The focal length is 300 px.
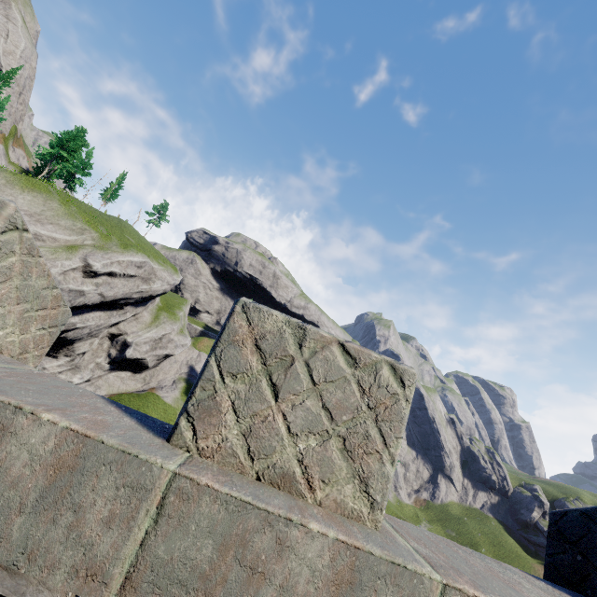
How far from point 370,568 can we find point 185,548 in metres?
0.84

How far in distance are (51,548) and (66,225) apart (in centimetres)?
4084

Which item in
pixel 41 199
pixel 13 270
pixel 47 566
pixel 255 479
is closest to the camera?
pixel 47 566

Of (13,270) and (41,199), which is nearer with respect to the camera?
(13,270)

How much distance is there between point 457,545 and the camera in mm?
2184

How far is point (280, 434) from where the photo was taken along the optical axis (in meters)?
1.81

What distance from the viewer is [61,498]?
4.24 ft

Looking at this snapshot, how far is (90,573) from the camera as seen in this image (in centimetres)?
123

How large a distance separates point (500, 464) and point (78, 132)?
115788 millimetres

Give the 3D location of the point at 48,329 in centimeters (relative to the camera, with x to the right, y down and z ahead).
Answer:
(-232, 29, 277)

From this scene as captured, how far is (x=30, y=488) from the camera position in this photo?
1.29 metres

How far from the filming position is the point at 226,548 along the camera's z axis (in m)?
1.31

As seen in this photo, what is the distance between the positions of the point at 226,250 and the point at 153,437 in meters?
77.6

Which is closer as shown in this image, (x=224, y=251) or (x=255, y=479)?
(x=255, y=479)

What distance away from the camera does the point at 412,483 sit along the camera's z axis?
77625mm

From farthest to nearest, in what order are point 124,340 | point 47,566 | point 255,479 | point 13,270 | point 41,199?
1. point 124,340
2. point 41,199
3. point 13,270
4. point 255,479
5. point 47,566

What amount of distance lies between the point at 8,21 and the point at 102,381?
70408 mm

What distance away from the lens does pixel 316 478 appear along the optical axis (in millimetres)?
1763

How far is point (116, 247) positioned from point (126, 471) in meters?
40.7

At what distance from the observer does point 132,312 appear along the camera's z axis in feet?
139

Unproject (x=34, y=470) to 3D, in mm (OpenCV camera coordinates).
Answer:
(-1155, 754, 1309)

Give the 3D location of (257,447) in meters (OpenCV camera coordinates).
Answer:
(-0.24, 0.88, 1.77)

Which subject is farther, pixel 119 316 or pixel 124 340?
pixel 124 340
